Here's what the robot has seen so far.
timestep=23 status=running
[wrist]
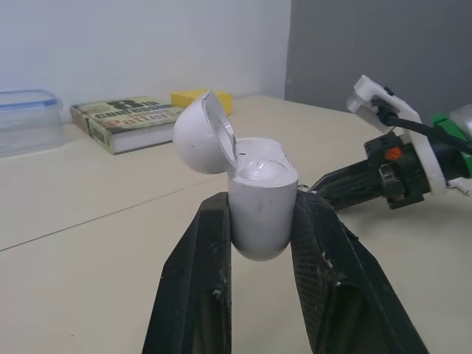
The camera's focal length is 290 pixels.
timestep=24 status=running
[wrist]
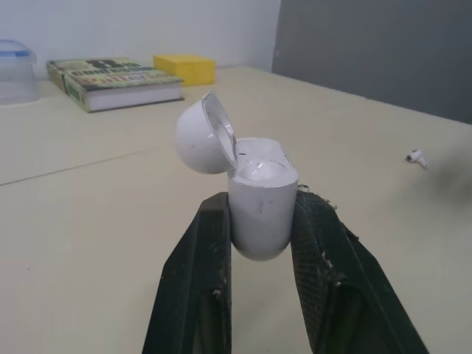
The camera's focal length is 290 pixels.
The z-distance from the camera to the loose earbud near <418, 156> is 13.5 inches.
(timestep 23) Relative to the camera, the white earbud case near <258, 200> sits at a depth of 3.0 inches.
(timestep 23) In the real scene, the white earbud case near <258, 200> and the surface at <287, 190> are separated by 0.3 inches, point to point.
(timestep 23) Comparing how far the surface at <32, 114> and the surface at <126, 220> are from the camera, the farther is the surface at <32, 114>.
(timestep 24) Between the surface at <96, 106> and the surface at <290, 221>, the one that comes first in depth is the surface at <290, 221>.
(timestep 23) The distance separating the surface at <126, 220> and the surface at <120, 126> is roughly 8.2 inches.
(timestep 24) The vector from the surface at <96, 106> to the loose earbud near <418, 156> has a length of 16.9 inches.
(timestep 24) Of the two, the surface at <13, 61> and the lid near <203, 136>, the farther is the surface at <13, 61>.
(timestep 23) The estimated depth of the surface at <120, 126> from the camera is 16.7 inches.
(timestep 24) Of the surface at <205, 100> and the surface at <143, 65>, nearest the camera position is the surface at <205, 100>.
